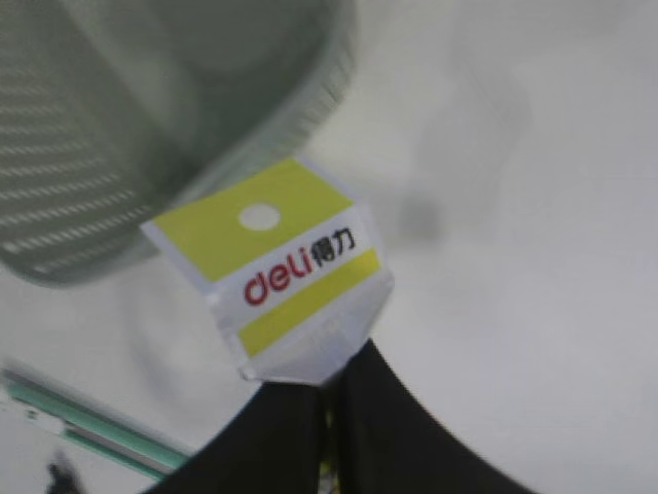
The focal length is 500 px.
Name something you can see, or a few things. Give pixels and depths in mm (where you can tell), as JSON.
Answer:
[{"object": "waste paper", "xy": [272, 270]}, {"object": "green basket", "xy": [114, 135], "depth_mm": 249}]

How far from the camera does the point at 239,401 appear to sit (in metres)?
0.25

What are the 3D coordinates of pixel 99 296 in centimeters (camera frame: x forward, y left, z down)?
(26.3, 12.0, 3.5)

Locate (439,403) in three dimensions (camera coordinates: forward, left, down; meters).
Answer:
(0.232, -0.050, 0.080)

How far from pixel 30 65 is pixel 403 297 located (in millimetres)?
209

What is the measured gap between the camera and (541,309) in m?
0.22

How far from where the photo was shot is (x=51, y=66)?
0.25 m

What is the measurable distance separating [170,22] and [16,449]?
24.7cm

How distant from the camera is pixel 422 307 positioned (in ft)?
0.75

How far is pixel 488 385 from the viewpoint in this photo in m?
0.23

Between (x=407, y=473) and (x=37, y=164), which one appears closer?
(x=407, y=473)

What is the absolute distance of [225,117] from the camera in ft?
0.78

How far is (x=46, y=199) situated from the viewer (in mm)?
202

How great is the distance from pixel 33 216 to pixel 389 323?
152mm

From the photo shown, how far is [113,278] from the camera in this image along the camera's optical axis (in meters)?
0.26

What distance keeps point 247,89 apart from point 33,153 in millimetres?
94

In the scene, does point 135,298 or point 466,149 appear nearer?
point 466,149

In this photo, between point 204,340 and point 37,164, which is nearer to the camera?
point 37,164
